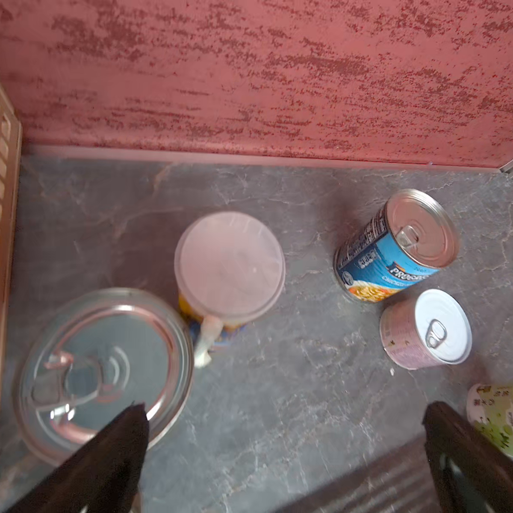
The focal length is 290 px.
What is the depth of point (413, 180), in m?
0.495
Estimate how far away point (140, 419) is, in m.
0.091
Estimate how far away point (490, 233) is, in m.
0.510
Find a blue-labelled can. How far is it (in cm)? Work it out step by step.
Pixel: (392, 248)
Opposite edges: (368, 223), (423, 278)
Size in the image = sqrt((423 - 368)^2 + (278 - 223)^2) = 78 px
Actual size ≈ 7.4 cm
Distance from the camera = focal length * actual size / size in the image = 290 * 7.4 / 78 = 27.5 cm
